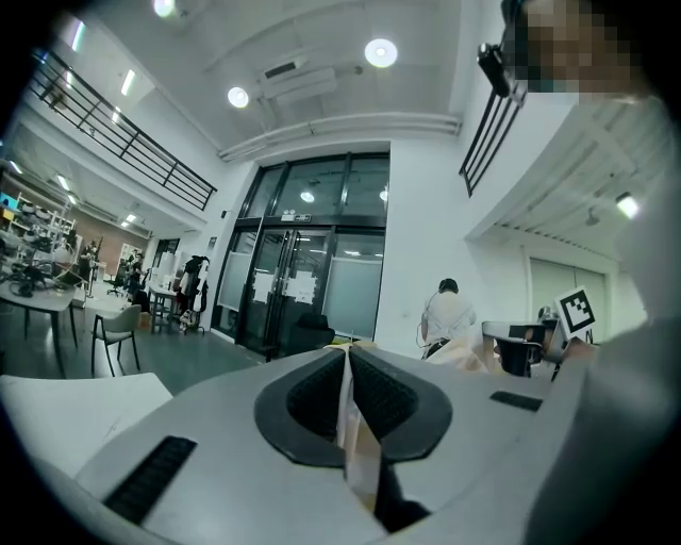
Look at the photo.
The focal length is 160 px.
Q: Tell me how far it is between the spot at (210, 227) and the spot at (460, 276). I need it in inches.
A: 198.0 in
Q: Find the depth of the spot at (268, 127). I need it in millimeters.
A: 3000 mm
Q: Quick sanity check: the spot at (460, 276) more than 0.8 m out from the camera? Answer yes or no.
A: yes
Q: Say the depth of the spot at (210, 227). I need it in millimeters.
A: 3135 mm
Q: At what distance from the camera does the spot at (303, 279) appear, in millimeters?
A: 2611 mm
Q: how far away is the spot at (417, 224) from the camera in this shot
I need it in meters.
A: 2.124 m
